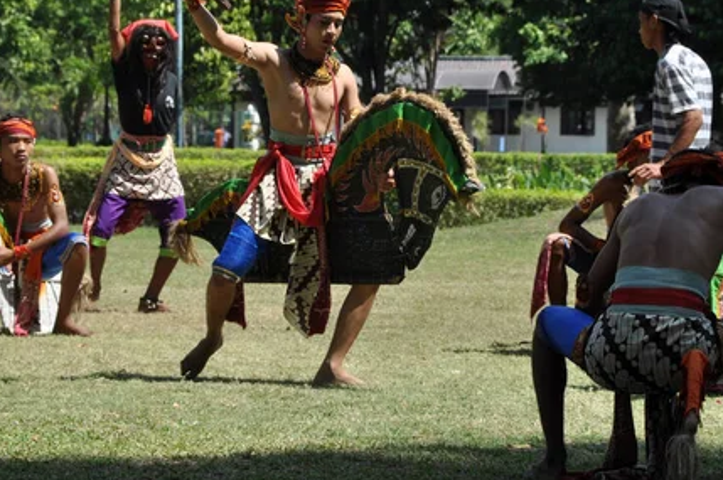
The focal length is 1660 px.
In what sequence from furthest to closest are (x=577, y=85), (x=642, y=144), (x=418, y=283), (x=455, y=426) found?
(x=577, y=85) → (x=418, y=283) → (x=642, y=144) → (x=455, y=426)

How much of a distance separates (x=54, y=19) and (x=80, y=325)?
41806mm

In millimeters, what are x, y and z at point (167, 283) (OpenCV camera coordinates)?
(-1712, 387, 14742)

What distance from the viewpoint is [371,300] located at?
8.72 metres

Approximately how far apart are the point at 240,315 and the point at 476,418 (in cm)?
170

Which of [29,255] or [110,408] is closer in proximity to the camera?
[110,408]

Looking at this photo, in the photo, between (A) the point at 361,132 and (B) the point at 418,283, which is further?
(B) the point at 418,283

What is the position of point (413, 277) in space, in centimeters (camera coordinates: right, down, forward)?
(50, 35, 1592)

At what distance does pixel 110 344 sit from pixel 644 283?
212 inches

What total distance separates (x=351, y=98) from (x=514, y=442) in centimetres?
251

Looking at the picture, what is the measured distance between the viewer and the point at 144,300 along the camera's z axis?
12.5m

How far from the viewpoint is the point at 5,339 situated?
10576mm

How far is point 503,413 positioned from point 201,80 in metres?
33.4

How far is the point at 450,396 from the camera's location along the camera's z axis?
8332 mm

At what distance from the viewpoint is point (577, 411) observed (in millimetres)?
7908

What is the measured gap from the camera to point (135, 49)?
497 inches

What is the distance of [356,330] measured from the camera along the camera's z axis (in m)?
8.62

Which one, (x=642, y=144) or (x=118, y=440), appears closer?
(x=118, y=440)

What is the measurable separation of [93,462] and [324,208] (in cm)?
270

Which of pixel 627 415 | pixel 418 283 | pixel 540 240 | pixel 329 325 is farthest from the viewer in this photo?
pixel 540 240

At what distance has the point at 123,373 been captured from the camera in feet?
29.5

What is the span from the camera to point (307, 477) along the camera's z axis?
5990mm

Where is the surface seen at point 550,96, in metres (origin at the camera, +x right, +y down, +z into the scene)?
(4.66, -3.54, 40.91)
